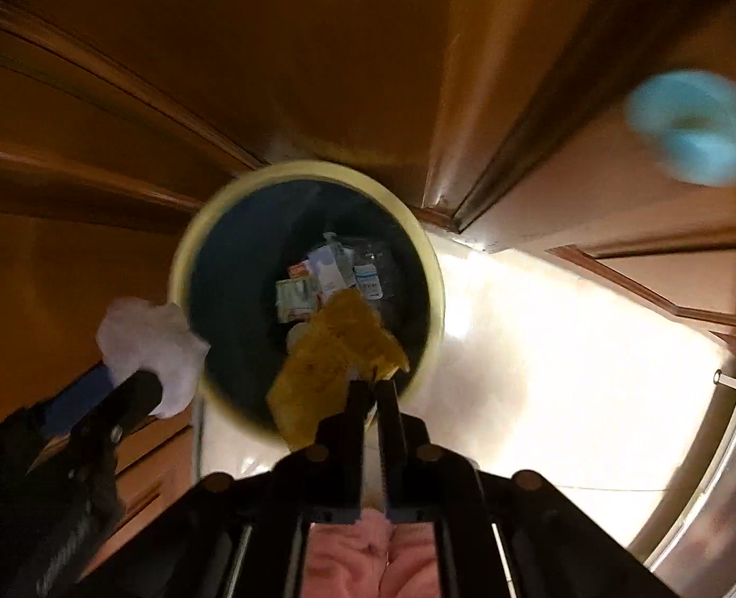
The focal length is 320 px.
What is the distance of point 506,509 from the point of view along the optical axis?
0.202ft

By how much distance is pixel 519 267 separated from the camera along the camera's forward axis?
0.443m

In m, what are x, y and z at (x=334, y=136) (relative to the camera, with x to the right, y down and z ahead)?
(-0.021, -0.104, 0.187)

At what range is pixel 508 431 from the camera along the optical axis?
471 millimetres

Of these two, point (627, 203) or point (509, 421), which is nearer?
point (627, 203)

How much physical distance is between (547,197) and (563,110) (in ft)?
0.245

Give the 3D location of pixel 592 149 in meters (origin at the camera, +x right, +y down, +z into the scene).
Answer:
(0.077, -0.052, 0.082)

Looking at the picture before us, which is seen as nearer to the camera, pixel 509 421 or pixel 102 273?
pixel 102 273

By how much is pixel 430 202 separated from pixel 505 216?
0.294 feet

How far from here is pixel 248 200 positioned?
258 millimetres

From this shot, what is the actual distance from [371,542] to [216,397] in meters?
0.329

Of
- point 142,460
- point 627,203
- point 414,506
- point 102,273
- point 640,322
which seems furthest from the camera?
point 640,322

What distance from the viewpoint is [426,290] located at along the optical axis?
0.259m

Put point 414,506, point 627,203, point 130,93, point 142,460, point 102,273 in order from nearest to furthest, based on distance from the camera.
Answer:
1. point 414,506
2. point 627,203
3. point 130,93
4. point 102,273
5. point 142,460

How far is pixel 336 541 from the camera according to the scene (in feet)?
1.256

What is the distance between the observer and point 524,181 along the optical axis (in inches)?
5.38

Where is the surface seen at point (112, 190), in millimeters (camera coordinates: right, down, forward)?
(-241, -104, 222)

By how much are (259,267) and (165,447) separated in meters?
0.314

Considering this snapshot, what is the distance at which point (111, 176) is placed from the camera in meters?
0.214

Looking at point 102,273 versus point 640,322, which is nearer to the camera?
point 102,273

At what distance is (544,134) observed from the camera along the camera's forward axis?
93 millimetres

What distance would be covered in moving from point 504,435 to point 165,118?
2.013ft

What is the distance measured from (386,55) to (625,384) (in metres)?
0.636
